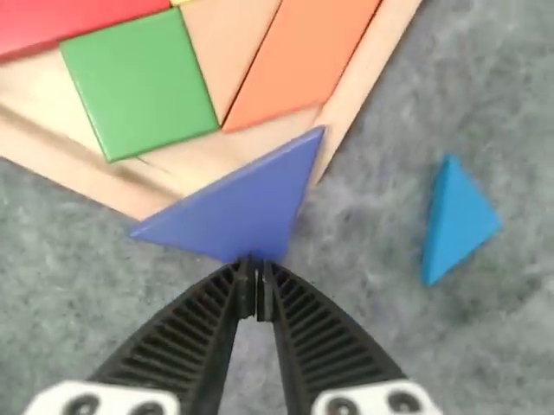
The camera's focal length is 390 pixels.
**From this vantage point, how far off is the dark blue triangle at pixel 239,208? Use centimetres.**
11.9 cm

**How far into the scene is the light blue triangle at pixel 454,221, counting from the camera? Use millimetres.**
138 mm

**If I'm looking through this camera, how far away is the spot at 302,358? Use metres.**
0.087 m

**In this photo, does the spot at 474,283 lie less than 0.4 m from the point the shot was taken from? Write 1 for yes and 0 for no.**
1

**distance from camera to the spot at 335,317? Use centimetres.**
9.8 cm

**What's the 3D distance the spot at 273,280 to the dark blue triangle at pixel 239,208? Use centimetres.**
2.4 cm

